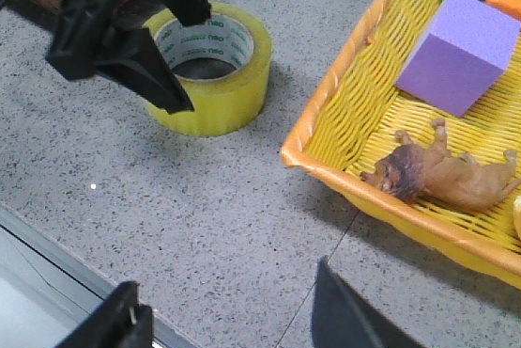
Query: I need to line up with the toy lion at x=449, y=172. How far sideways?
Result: 15.0 centimetres right.
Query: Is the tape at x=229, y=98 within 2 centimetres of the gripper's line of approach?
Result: Yes.
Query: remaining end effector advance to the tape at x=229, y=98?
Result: About 25.2 centimetres.
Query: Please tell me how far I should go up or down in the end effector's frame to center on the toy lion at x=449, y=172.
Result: 3.2 centimetres down.
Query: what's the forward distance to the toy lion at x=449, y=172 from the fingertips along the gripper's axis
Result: About 20.1 centimetres.
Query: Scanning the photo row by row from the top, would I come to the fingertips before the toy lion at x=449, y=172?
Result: No.
